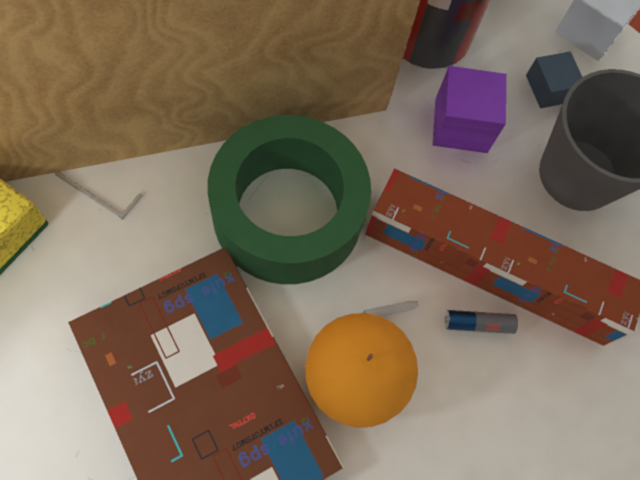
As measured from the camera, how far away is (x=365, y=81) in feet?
1.655

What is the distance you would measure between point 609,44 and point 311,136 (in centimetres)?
27.8

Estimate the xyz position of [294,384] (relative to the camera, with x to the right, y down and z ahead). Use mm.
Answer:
(-17, 96, 446)

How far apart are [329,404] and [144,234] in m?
0.192

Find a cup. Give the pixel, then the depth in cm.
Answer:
(599,137), 54.1 cm

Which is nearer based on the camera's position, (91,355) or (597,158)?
(91,355)

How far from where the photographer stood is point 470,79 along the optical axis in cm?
51.5

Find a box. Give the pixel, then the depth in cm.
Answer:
[506,259], 46.2 cm

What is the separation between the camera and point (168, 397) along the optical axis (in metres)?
0.438

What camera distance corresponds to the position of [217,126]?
1.673 feet

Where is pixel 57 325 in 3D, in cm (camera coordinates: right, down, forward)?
(-18.4, 6.0, 47.0)

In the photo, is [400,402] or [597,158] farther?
[597,158]

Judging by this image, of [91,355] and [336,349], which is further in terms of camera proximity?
[91,355]

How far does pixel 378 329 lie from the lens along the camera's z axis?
16.56 inches

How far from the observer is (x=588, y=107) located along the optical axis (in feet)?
1.693

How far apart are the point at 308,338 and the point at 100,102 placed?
0.215 m

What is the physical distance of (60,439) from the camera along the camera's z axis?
1.452ft

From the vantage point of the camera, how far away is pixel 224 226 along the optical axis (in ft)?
1.490

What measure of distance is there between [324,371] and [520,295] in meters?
0.162
